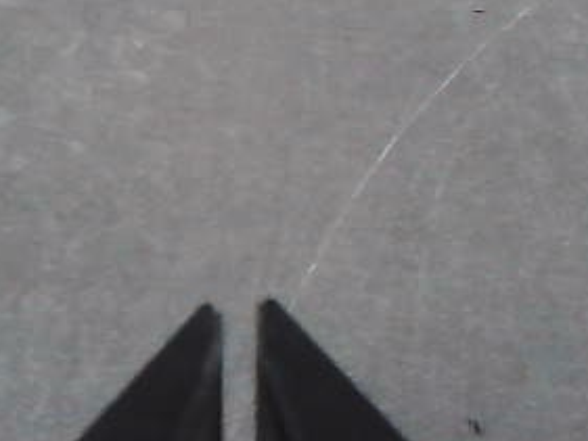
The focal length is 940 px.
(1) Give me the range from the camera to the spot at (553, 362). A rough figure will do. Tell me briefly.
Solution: I'd estimate 11 inches.
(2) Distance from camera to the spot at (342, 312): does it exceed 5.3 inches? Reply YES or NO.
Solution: YES
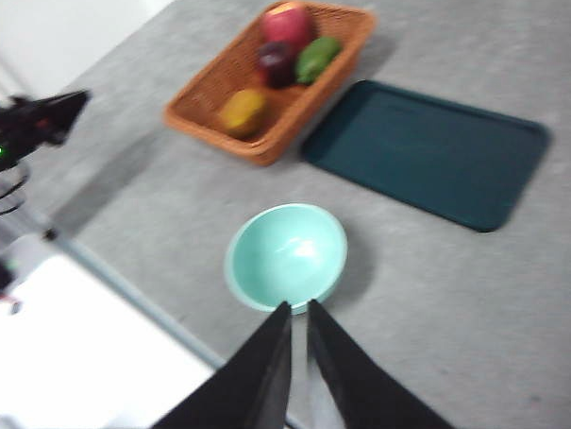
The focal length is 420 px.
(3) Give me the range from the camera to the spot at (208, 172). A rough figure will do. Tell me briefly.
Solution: I'd estimate 23 inches.
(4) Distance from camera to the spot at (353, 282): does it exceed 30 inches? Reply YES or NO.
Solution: NO
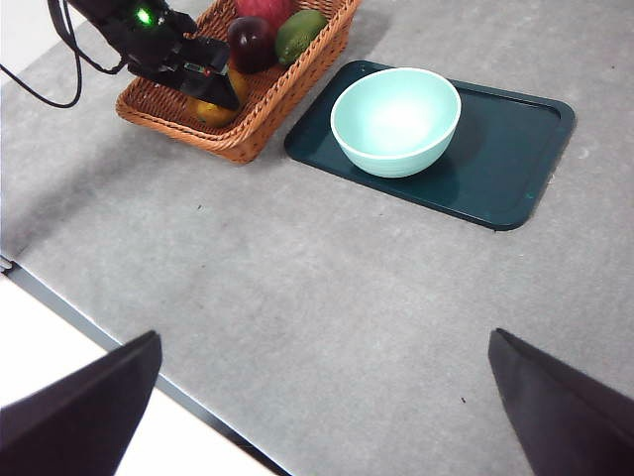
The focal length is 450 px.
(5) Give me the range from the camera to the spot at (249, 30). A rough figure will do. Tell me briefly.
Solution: I'd estimate 21 inches.
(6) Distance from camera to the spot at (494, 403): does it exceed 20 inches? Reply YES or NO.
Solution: NO
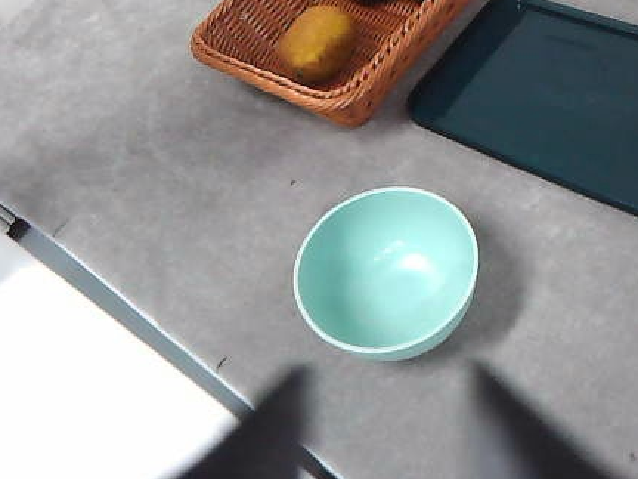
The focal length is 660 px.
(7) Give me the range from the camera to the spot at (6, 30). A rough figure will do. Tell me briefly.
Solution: I'd estimate 32 inches.
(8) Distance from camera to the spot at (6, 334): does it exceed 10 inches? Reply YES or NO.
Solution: YES
